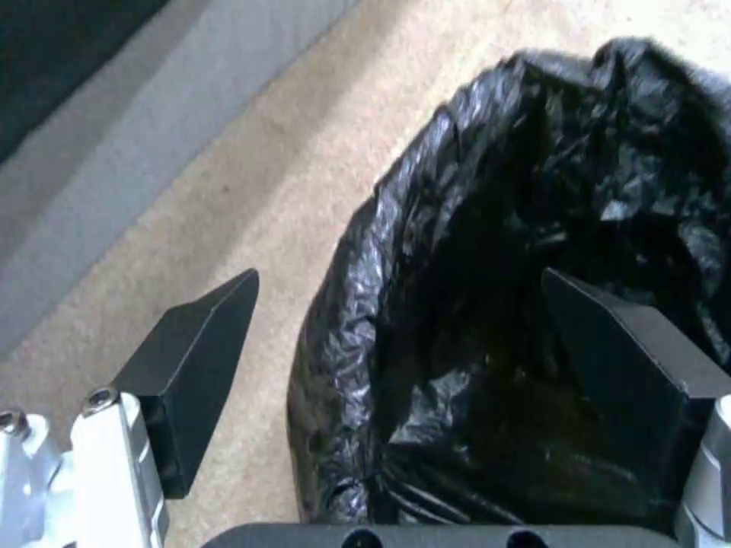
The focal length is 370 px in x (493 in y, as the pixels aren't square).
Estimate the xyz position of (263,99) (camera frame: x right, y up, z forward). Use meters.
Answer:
(-0.134, 0.172, 0.482)

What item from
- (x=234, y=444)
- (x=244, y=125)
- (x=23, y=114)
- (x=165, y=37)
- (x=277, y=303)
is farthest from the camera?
(x=244, y=125)

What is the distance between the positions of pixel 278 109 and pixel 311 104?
1.69 inches

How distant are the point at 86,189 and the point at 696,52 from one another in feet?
2.854

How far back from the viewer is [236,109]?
0.452 metres

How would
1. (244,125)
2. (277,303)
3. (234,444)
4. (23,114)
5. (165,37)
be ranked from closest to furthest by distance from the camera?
1. (23,114)
2. (165,37)
3. (234,444)
4. (277,303)
5. (244,125)

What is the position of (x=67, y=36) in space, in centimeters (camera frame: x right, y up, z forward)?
(-17.2, 10.4, 21.5)

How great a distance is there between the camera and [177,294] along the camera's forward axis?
1.321ft

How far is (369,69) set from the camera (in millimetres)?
526

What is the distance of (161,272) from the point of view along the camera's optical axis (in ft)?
1.332

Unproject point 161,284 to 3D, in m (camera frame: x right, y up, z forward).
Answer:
(-0.223, -0.006, 0.403)

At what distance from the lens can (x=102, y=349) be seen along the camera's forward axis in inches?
14.85

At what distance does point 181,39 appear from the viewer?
32.7 cm

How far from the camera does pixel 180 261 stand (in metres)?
0.412

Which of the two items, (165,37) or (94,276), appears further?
(94,276)

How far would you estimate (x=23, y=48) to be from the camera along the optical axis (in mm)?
198

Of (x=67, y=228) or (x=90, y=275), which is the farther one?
(x=90, y=275)

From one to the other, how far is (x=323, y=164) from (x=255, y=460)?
0.878ft

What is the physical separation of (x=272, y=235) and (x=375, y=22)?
305 millimetres

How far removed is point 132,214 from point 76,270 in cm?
6.7

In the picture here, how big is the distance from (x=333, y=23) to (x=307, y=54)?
54mm

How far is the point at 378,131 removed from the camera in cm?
49.4

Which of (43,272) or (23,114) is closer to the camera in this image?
(23,114)
